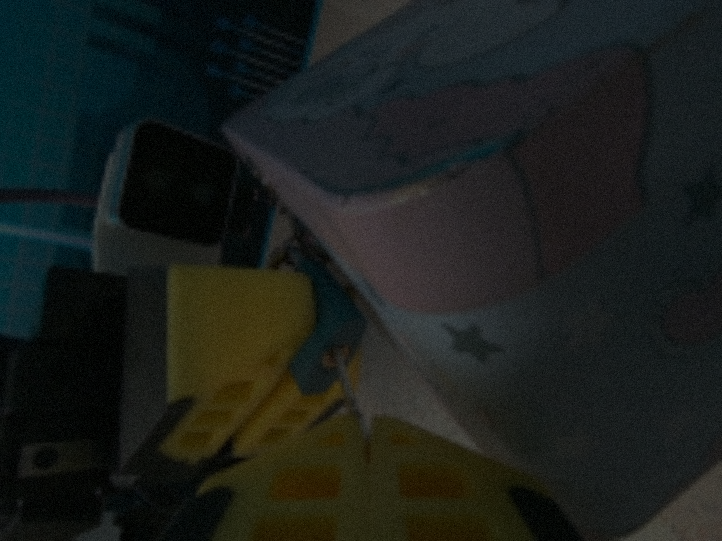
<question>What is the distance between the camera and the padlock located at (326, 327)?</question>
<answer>around 100 mm</answer>
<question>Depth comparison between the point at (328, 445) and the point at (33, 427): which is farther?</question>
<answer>the point at (33, 427)</answer>
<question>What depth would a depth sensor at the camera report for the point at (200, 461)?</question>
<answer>around 123 mm</answer>
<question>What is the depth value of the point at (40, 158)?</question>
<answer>around 632 mm</answer>
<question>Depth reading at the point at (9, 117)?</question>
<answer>around 610 mm</answer>
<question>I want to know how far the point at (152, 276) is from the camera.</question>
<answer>around 116 mm</answer>
